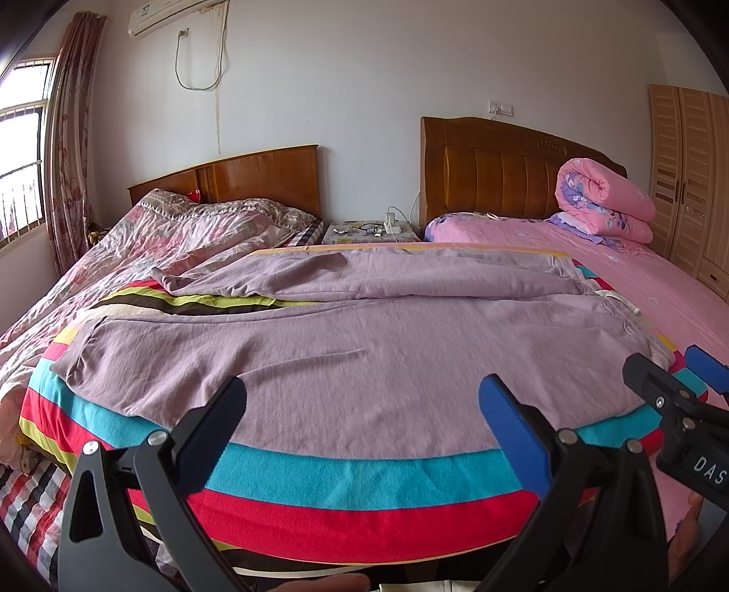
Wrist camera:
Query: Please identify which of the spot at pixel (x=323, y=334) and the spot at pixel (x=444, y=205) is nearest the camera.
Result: The spot at pixel (x=323, y=334)
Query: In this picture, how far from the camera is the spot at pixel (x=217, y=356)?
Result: Approximately 30.5cm
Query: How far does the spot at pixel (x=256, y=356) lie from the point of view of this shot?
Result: Approximately 31.1cm
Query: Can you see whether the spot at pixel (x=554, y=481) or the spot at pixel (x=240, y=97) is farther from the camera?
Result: The spot at pixel (x=240, y=97)
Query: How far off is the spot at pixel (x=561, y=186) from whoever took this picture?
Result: Approximately 131.2cm
